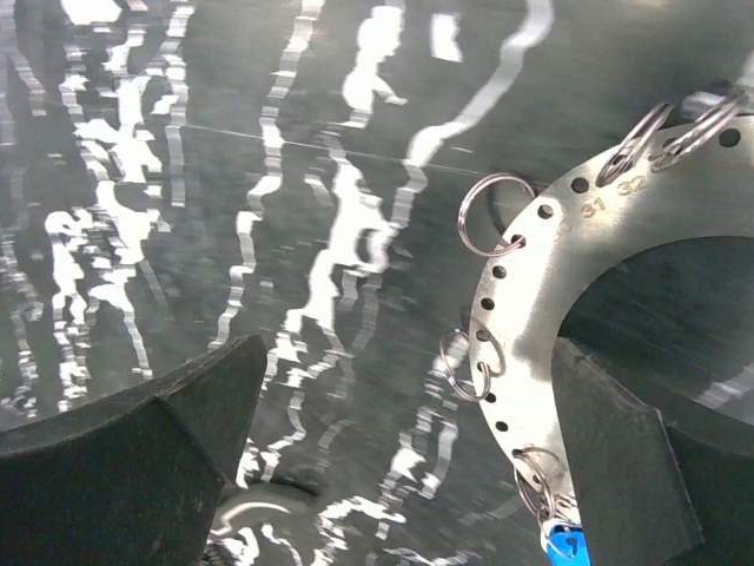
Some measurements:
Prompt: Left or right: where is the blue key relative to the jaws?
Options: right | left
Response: right

